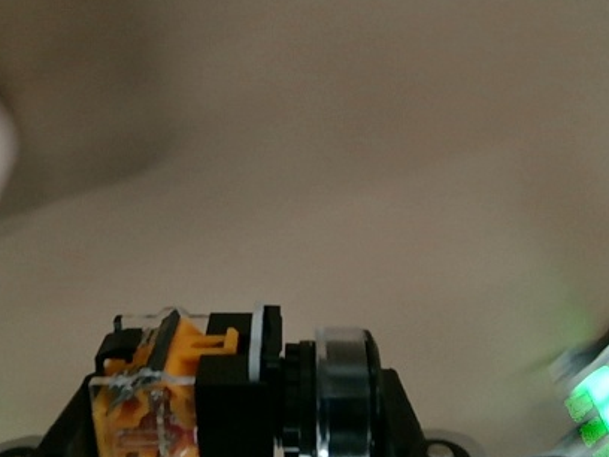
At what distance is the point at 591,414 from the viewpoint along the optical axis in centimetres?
63.2

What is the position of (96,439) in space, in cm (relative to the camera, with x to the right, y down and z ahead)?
(-4.8, 4.9, 13.5)

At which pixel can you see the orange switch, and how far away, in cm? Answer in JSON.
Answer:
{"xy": [190, 405], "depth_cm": 12.8}

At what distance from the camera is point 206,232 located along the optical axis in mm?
459

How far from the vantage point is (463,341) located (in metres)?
0.566

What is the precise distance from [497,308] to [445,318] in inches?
1.86

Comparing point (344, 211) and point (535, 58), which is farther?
point (344, 211)

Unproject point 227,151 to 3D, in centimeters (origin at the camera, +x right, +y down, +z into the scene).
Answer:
(-5.5, -5.5, 40.8)

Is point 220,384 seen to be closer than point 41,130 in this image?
Yes

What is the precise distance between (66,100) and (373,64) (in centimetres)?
20.6

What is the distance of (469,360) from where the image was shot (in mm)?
586

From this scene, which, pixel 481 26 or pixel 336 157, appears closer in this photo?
pixel 481 26

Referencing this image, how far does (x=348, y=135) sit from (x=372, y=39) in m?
0.072

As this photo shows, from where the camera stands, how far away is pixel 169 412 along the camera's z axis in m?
0.128

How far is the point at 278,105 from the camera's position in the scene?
386 millimetres

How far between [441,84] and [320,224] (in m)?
0.144

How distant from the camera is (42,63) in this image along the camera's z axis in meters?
0.356

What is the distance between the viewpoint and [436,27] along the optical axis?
13.99 inches
